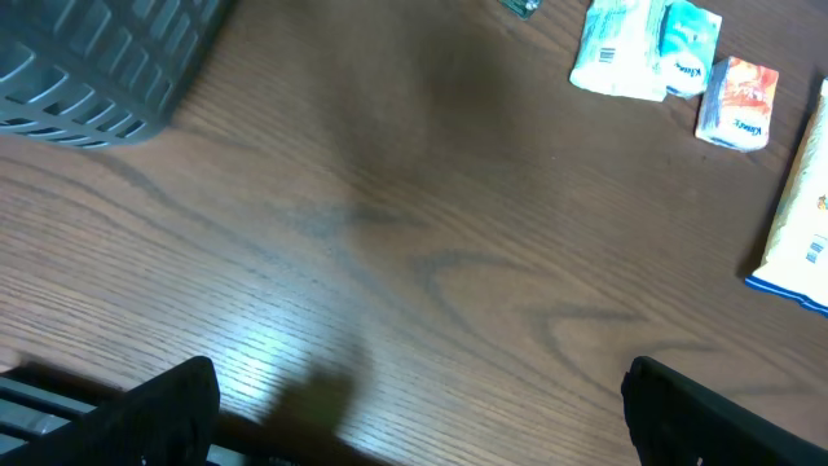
L/R of the basket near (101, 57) w.r.t. gripper ... left
Cam view up-or-down from the tool axis for the basket ... up
the basket along-axis offset from fingertips ... 14 cm
